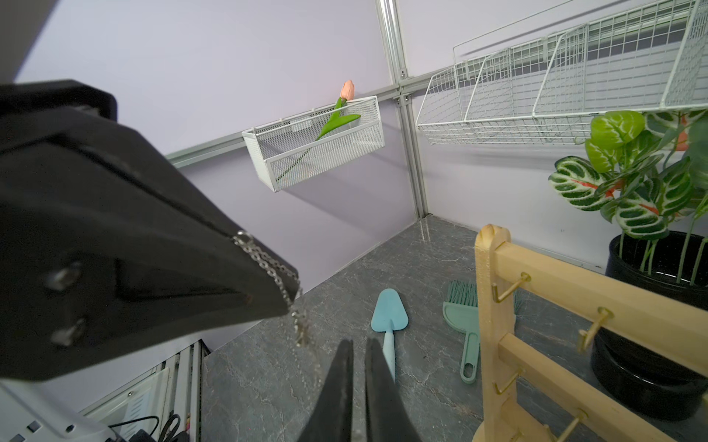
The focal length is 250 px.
(1) If you stood opposite the camera facing the lens, which side is the gold hook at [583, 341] on, left or right?
Solution: left
(2) A point further along the ray from the gold hook past the teal trowel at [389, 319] lies on which side of the teal trowel, left or right?
Solution: left
(3) From the camera's view, if a tape measure were pulled out from the teal trowel to reach the gripper, which way would it extend, left or right?
Solution: left
